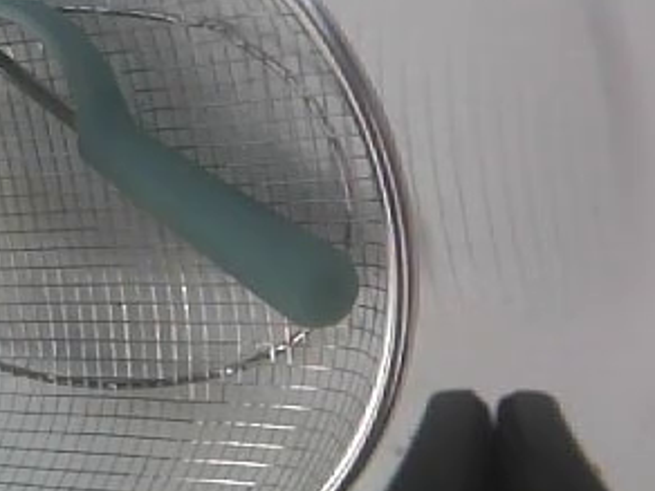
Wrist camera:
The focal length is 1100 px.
Query: Between the basket located at 389,238 and the spot at 597,429, how far is it? Give it in mm.
Result: Best guess: 95mm.
Query: Determine whether the spot at 368,93 or the spot at 10,106 is closer to the camera.
Result: The closer one is the spot at 368,93.
Query: What's the 3D distance the spot at 146,220 to the spot at 252,193? Give it in mm.
Result: approx 41mm
Query: From where this photo was taken, how far away is the basket located at 389,238? Give it in mm.
Result: Close to 252mm.
Query: I'm wondering how far the spot at 368,93 is from the spot at 543,173. Give it in mm.
Result: Roughly 68mm in a straight line.
Query: What distance separates the spot at 10,106 from the spot at 586,438? Give it in mm.
Result: Approximately 217mm.
Query: I'd like the distance from the camera to the spot at 146,220. Give it in mm.
Result: Depth: 362mm.
Query: which of the spot at 252,193 and the spot at 543,173 does the camera see from farther away
Result: The spot at 252,193 is more distant.
